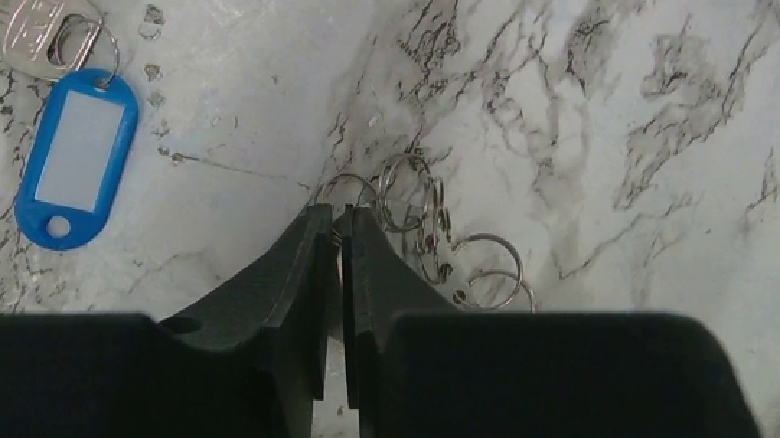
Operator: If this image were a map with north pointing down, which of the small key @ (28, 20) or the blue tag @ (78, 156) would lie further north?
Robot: the blue tag
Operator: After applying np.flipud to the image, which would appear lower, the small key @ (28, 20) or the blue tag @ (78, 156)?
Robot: the small key
